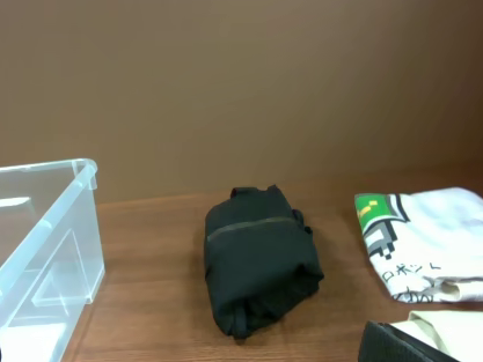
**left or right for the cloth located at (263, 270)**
right

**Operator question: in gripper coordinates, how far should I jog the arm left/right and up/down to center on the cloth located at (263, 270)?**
right: 6.2 cm, down: 11.6 cm

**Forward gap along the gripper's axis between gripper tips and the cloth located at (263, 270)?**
19.6 cm

